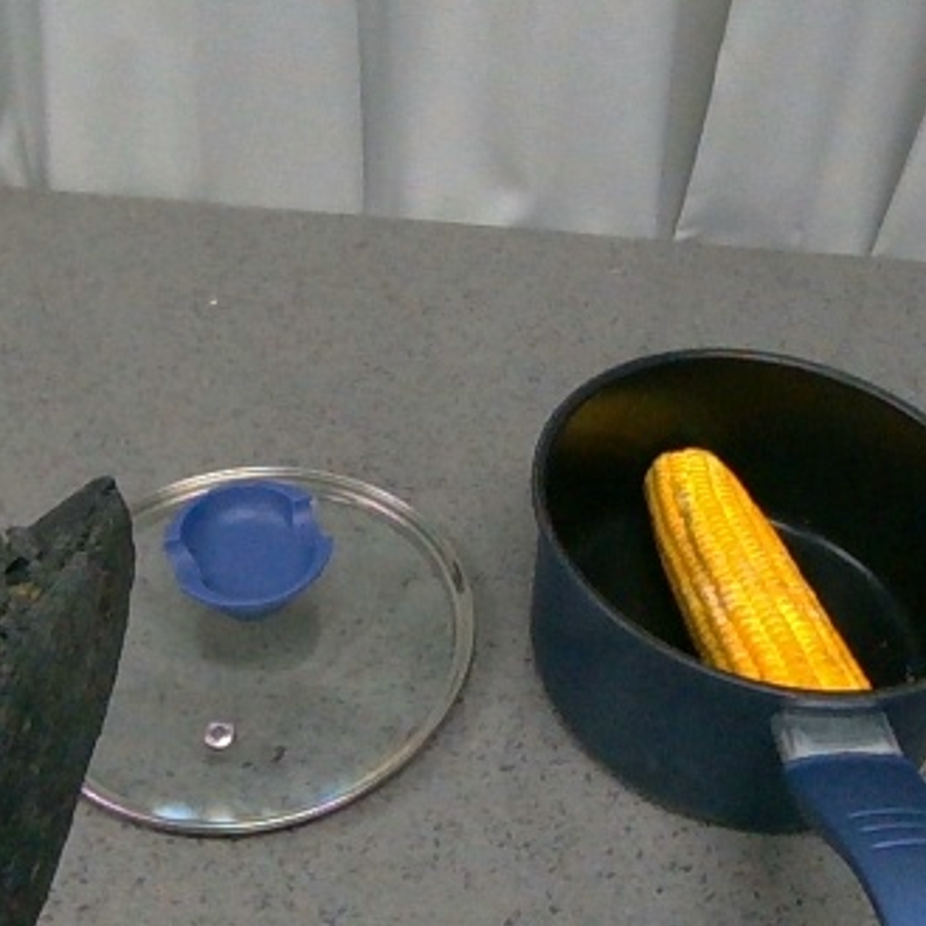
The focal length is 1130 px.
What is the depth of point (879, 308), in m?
0.67
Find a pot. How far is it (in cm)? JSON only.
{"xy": [899, 530], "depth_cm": 45.2}
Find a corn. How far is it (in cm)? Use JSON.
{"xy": [755, 620], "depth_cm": 38.3}
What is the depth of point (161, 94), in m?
0.68
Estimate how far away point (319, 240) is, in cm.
68.9
